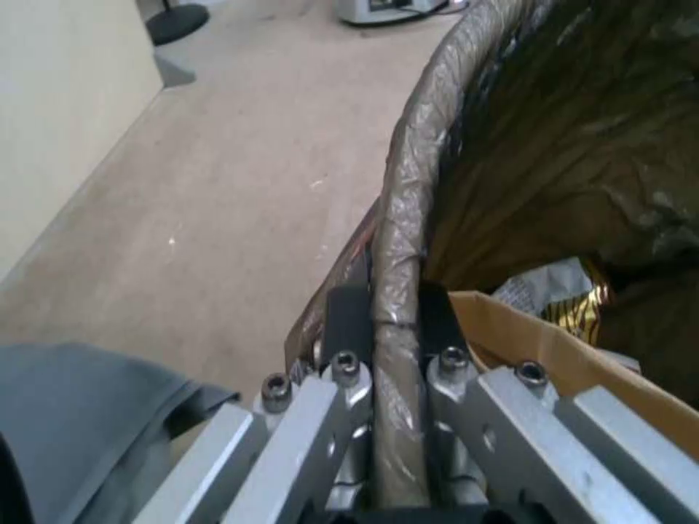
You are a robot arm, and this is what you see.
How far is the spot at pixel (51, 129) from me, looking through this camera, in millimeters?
936mm
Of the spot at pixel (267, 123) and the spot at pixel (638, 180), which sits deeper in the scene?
the spot at pixel (267, 123)
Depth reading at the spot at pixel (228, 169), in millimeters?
993mm
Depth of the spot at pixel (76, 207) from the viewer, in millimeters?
1015mm
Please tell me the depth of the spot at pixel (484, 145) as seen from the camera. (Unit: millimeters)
185mm
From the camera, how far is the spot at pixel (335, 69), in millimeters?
1242mm
